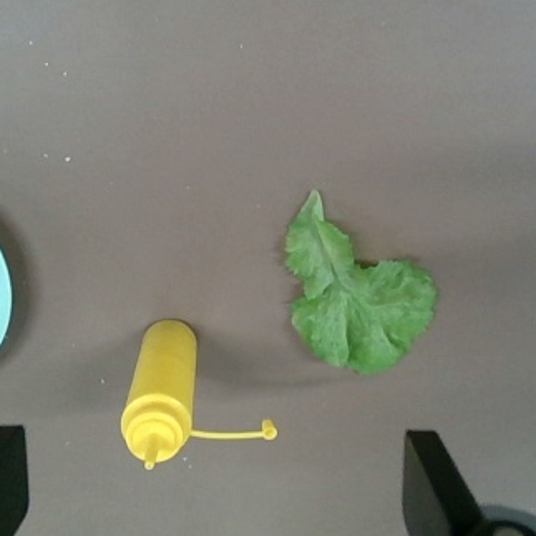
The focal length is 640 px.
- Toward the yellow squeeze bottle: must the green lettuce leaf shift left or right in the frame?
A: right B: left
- B
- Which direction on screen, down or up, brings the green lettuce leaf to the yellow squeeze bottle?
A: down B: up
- A
